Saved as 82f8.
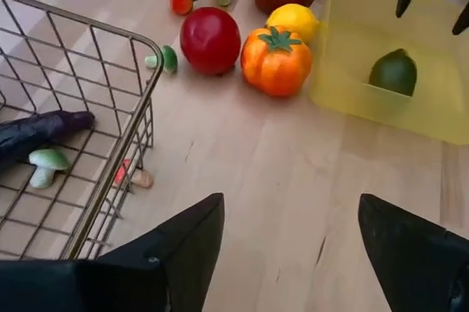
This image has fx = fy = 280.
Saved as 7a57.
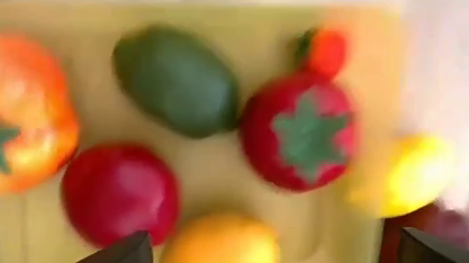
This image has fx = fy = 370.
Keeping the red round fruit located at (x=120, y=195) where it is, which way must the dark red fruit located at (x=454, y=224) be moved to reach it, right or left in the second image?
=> left
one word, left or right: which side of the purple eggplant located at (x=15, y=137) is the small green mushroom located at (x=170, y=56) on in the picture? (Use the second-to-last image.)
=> right
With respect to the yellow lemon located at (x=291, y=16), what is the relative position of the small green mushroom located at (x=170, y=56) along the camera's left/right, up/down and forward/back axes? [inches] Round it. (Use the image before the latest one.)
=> left by 5 inches, down by 2 inches and back by 1 inch
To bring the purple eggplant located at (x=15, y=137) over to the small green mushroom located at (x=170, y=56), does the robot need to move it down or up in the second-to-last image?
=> up
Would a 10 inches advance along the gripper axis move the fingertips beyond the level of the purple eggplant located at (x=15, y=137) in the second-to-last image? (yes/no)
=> yes
